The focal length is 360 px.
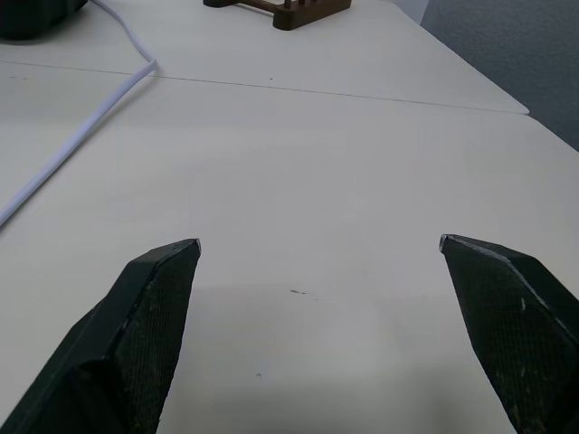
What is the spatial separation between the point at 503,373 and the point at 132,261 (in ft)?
0.27

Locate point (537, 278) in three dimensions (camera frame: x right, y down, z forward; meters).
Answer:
(0.049, 0.012, 0.069)

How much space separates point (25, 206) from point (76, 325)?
125 mm

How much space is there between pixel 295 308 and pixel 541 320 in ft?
0.28

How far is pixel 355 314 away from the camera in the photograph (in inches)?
5.38

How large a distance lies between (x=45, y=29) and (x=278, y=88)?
192 millimetres

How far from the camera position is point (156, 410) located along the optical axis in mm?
71

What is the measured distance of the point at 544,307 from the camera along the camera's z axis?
0.06 metres

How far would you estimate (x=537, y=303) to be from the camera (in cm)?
6.4

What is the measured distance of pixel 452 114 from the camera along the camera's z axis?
291 millimetres

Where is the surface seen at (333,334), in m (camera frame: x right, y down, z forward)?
(0.018, 0.043, 0.130)

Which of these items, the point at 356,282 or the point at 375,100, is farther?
the point at 375,100

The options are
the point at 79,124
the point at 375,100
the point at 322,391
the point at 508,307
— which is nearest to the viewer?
the point at 508,307

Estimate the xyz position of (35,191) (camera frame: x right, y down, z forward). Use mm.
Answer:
(-116, -12, 165)

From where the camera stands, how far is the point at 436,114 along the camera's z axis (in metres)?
0.29

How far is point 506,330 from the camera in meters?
0.07

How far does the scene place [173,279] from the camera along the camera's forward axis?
0.08 meters

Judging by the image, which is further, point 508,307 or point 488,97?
point 488,97

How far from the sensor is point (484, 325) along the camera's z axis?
79mm

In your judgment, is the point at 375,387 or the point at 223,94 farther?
the point at 223,94

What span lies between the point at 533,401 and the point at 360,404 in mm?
60

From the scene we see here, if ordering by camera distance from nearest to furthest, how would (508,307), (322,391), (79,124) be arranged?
(508,307) < (322,391) < (79,124)

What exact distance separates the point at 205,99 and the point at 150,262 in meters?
0.20
